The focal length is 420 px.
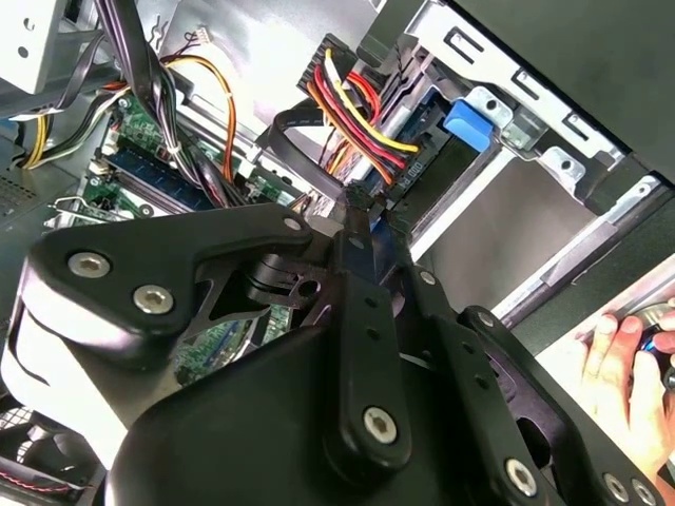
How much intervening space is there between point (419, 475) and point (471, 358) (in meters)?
0.03

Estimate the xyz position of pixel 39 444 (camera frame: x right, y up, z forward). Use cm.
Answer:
(-22.3, -14.6, 31.1)

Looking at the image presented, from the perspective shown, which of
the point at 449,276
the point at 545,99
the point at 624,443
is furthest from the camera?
the point at 624,443

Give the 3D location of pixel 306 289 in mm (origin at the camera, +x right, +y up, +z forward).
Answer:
(-8, -11, 115)

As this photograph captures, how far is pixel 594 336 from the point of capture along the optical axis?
375 mm

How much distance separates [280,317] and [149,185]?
0.16m

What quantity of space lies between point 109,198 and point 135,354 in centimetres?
31.0

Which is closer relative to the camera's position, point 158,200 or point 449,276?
point 449,276

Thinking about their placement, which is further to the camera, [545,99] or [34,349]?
[545,99]

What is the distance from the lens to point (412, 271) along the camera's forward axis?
12.3 cm

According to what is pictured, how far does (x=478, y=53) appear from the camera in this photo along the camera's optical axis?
123 millimetres

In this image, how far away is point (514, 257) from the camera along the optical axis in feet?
0.70

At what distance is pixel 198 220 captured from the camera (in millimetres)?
93

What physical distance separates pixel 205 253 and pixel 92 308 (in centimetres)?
2.6

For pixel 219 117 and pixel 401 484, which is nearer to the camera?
pixel 401 484

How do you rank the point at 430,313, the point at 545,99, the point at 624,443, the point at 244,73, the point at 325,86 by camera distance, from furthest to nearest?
1. the point at 624,443
2. the point at 244,73
3. the point at 325,86
4. the point at 545,99
5. the point at 430,313

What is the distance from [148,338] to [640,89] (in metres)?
0.14

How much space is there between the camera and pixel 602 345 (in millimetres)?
367

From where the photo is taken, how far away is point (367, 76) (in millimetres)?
253

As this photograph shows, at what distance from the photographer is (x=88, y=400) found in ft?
0.21

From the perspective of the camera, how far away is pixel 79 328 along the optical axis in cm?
6.5

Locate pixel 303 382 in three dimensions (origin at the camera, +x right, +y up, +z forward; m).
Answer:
(-0.006, -0.023, 0.074)

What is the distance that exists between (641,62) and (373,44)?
0.252 ft
